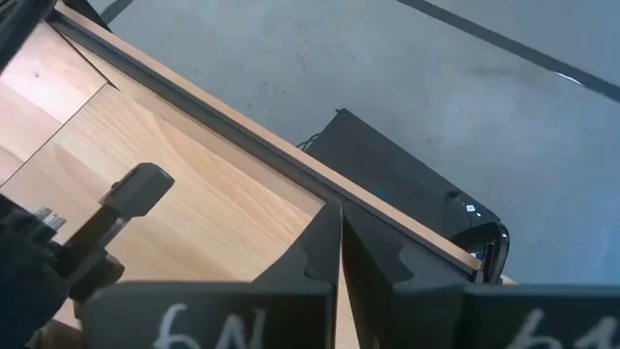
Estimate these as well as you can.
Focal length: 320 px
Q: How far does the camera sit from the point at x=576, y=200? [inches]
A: I'd estimate 48.2 inches.
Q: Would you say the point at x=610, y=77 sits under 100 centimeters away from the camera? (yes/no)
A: no
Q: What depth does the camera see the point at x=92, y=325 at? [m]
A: 0.035 meters from the camera.
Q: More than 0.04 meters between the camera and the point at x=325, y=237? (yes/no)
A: yes
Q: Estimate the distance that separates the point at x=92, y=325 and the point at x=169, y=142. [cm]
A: approx 33.9 centimeters
